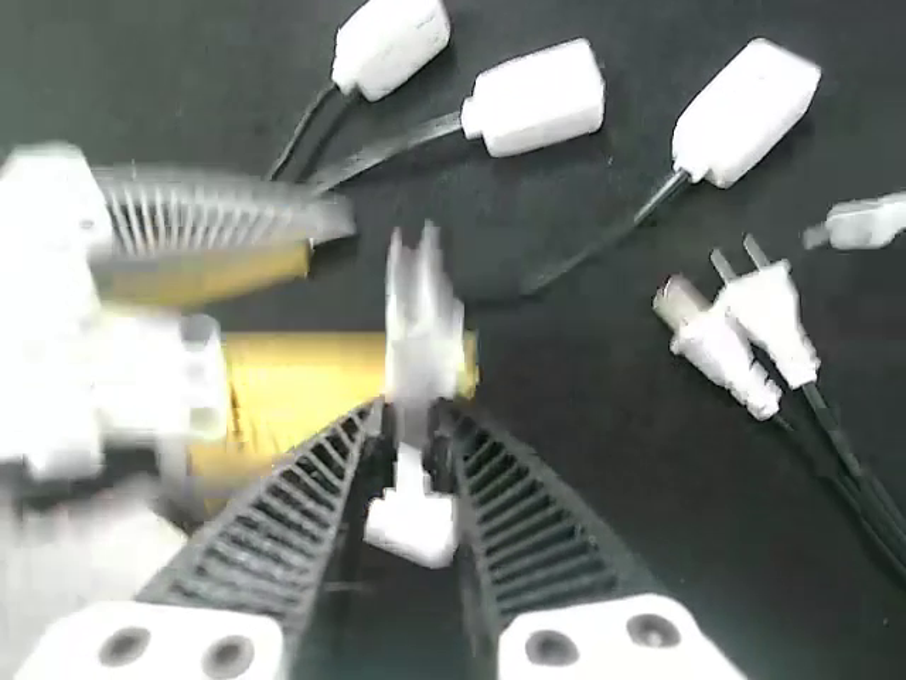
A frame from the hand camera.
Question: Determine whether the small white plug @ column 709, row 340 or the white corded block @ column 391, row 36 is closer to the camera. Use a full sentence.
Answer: In the comparison between the small white plug @ column 709, row 340 and the white corded block @ column 391, row 36, the closer to the camera is the small white plug.

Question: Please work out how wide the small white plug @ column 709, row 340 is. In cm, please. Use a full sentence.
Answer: Measured across, the small white plug @ column 709, row 340 comes to 1.8 centimeters.

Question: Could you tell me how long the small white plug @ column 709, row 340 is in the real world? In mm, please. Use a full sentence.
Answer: At its longest, the small white plug @ column 709, row 340 measures roughly 53 millimeters.

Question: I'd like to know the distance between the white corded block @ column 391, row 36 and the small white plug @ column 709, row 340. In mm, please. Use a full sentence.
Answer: The white corded block @ column 391, row 36 and the small white plug @ column 709, row 340 are 169 millimeters apart.

